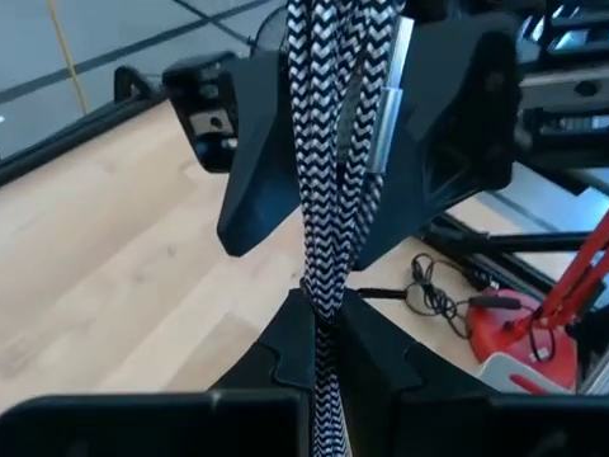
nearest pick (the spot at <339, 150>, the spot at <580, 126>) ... The spot at <339, 150>.
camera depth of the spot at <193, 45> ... 2.423 meters.
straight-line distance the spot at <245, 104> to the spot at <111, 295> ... 0.348 meters.
